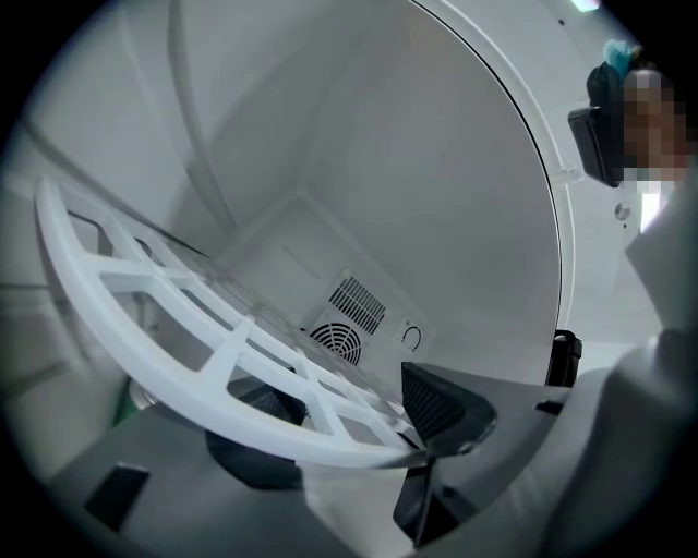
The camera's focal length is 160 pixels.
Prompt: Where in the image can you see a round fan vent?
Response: (341, 343)

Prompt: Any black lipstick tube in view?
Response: nope

